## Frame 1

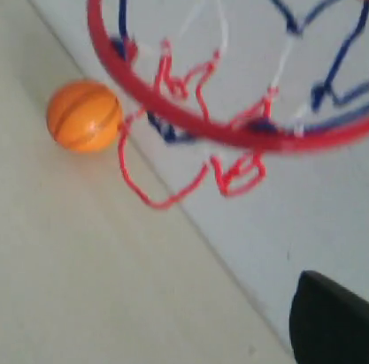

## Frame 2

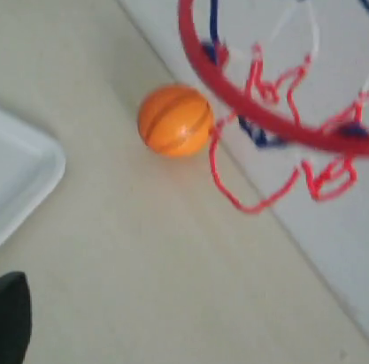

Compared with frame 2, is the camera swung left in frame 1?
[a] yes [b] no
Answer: [b]
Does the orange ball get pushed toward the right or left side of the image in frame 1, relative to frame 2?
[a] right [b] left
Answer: [b]
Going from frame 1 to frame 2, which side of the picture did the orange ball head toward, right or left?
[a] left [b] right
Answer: [b]
